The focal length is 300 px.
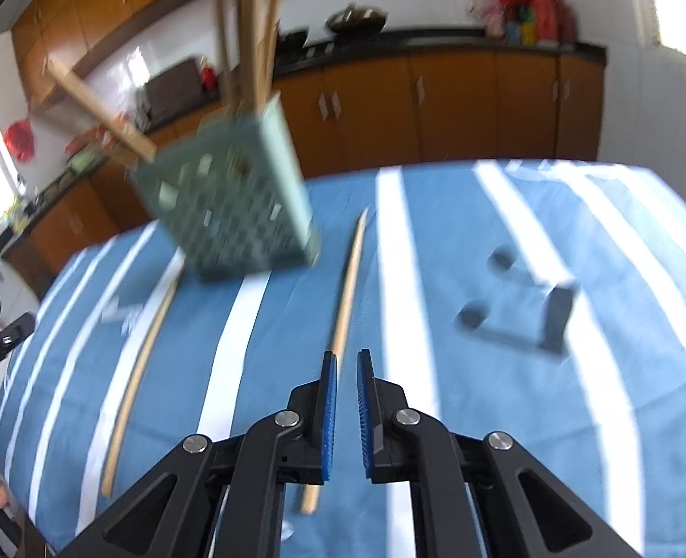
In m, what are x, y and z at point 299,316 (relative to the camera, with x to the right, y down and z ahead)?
(-0.034, 0.029, 0.230)

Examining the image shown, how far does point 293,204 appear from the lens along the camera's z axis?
229 millimetres

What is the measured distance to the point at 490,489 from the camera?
0.05m

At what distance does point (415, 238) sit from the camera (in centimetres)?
26.9

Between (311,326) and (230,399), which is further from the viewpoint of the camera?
(311,326)

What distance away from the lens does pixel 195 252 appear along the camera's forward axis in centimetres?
25.7

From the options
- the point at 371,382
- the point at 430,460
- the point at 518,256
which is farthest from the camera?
the point at 518,256

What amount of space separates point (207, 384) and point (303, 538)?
0.13 m

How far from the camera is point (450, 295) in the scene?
21.4 centimetres

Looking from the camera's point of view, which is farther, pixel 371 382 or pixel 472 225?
pixel 472 225

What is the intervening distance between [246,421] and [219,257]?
0.15m

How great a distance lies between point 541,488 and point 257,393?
0.592 feet

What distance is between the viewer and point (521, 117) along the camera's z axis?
1.14 m

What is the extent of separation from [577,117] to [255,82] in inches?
70.49

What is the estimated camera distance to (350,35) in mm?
1111

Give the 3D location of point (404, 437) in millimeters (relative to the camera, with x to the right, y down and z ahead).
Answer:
(17, 43, 72)

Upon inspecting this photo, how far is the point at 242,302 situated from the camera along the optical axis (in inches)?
10.09

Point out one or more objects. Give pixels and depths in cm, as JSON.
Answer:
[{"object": "green perforated utensil holder", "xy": [232, 208], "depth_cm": 22.3}]
